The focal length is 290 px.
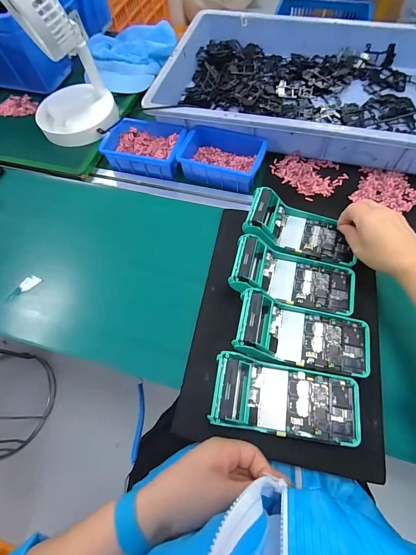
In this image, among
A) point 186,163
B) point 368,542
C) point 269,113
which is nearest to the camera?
point 368,542

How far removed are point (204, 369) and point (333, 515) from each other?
0.668 ft

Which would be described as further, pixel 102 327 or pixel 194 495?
pixel 102 327

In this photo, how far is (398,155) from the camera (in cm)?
46.0

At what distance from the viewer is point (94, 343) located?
116.2 cm

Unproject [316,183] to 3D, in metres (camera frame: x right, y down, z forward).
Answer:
(0.191, -0.165, 0.493)

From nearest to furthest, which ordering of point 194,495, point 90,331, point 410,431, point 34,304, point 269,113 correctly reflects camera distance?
point 194,495 → point 410,431 → point 269,113 → point 34,304 → point 90,331

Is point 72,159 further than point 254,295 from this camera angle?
Yes

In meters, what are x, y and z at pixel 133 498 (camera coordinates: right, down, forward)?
(-0.067, 0.202, 0.274)

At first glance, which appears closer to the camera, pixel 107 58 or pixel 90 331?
pixel 107 58

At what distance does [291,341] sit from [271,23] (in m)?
0.692

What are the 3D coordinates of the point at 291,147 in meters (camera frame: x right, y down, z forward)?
(0.156, -0.240, 0.518)

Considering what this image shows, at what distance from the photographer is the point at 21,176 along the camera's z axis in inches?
24.79

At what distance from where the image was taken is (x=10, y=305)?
85.1 centimetres

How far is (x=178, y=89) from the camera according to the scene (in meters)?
0.606

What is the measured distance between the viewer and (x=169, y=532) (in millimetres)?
259

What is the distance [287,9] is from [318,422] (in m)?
1.887

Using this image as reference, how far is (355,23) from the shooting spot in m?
0.574

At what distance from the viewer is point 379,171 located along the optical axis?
0.496 metres

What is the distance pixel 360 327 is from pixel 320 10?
5.977ft

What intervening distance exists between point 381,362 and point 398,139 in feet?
1.105

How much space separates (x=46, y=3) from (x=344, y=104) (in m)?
0.526

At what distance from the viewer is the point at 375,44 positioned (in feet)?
1.918
